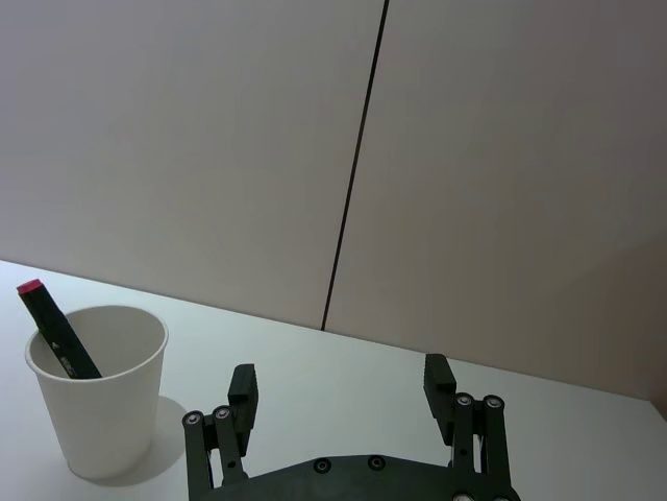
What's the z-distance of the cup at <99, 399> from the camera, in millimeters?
268 mm
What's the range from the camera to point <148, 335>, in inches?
12.9 in
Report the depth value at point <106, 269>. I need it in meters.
0.540 m
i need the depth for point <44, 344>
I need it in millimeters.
294 mm
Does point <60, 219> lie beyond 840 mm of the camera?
No
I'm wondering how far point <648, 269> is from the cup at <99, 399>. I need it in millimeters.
522 mm
